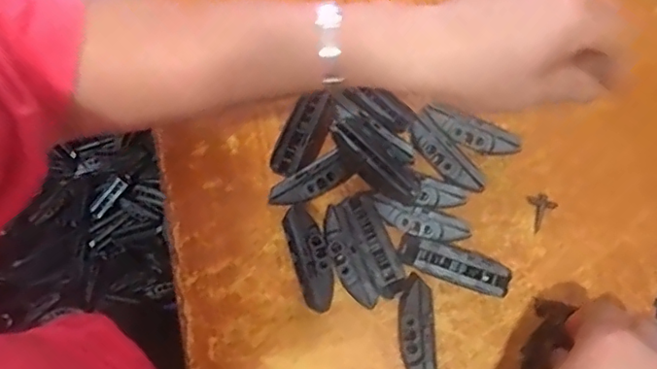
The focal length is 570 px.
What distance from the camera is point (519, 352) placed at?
37.3 centimetres

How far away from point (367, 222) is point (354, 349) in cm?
8.3

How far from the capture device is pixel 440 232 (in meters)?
0.378

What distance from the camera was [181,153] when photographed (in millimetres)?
402

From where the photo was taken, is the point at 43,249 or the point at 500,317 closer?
the point at 500,317

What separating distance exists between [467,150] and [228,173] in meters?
0.172

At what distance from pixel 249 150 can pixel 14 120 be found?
0.171 metres

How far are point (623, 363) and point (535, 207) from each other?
139mm

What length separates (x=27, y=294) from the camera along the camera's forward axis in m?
0.811

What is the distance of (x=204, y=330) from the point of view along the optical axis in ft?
1.224

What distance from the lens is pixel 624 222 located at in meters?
0.399

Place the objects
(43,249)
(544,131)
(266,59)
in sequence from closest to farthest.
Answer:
(266,59)
(544,131)
(43,249)

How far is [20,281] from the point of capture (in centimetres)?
82.2

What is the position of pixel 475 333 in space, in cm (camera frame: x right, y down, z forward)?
(9.8, 10.0, 37.8)

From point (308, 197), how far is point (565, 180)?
0.185 metres

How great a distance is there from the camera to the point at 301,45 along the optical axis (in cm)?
28.4

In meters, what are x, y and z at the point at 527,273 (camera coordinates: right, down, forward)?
(0.136, 0.061, 0.388)

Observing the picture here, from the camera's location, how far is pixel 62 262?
2.666 ft

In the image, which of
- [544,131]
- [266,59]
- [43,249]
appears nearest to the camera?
[266,59]

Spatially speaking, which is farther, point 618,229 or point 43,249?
point 43,249

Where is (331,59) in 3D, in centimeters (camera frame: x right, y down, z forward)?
(0.2, -6.5, 29.5)

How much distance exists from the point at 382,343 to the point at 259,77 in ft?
0.635
